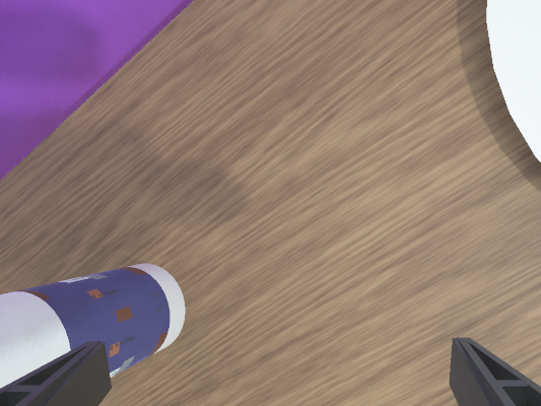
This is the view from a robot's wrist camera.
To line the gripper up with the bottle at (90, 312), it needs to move 4.0 in to the left.
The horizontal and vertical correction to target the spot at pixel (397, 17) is 1.9 in to the right and 3.9 in up.
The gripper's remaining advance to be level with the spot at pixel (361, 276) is 5.2 in.
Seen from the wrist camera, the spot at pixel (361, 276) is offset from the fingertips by 1.2 in to the right.
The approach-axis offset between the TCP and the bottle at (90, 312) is 3.9 in.
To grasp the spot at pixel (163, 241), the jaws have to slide left.
